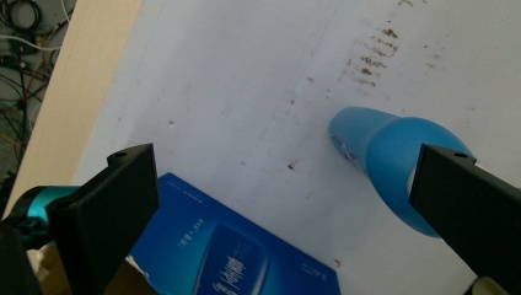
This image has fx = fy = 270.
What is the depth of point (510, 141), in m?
0.284
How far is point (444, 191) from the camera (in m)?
0.084
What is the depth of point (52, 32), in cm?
112.7
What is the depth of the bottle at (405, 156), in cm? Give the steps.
Actual span ≈ 4.7 cm
Opposite edges: (375, 188), (438, 124)
Span in pixels = √((438 - 375)² + (188 - 124)²) = 90 px
Distance = focal length × actual span / span in pixels = 270 × 4.7 / 90 = 14.1 cm
